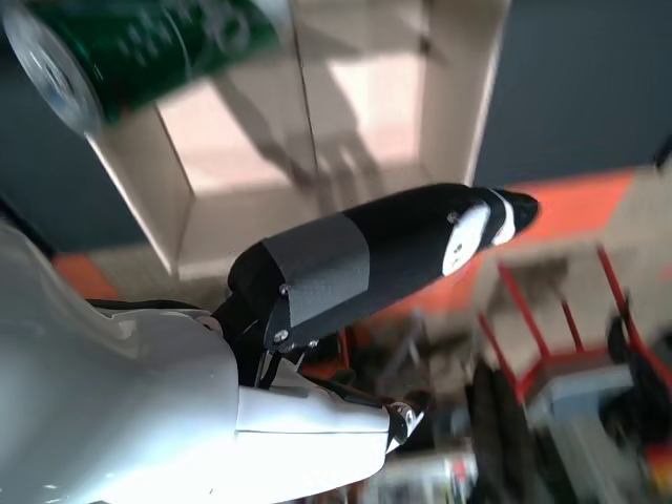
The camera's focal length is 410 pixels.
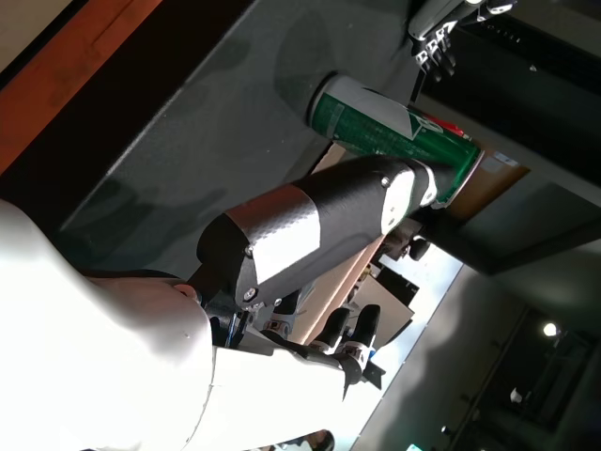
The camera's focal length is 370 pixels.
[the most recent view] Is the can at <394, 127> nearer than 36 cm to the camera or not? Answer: yes
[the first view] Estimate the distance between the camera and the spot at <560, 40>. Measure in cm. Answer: 31 cm
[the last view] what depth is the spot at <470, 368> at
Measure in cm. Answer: 455 cm
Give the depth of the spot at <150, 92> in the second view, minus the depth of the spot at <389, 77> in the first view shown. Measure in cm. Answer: -16 cm
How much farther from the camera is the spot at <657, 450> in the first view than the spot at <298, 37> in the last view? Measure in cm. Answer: 131 cm
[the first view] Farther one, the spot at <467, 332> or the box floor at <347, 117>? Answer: the spot at <467, 332>
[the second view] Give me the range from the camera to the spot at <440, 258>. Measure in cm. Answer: 467 cm
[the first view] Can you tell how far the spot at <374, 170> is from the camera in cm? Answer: 38 cm
